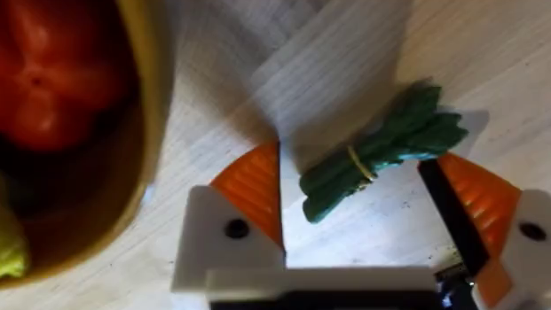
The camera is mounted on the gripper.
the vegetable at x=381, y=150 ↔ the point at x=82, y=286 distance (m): 0.260
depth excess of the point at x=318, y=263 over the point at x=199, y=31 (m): 0.126
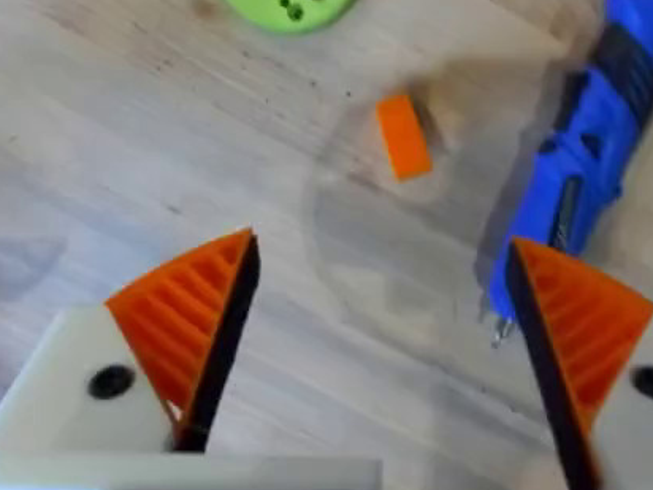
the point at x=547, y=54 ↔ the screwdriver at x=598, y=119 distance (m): 0.059
